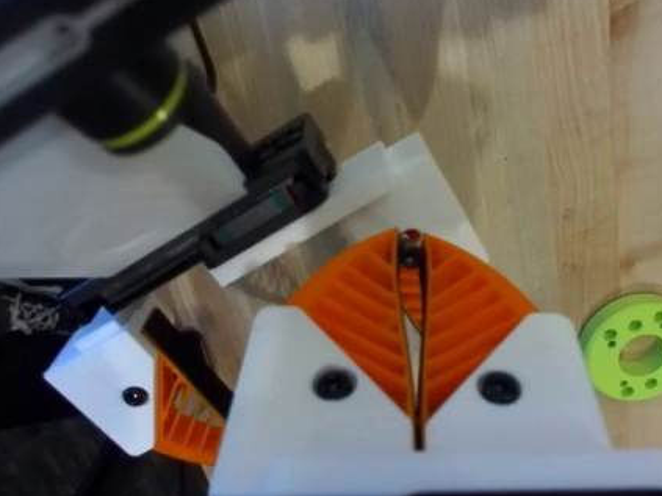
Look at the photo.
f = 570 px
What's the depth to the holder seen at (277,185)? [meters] 0.190 m
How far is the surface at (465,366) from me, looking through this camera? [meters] 0.124 m
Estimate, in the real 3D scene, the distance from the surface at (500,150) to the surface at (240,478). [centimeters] 31.6 cm
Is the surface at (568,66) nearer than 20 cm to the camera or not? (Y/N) N
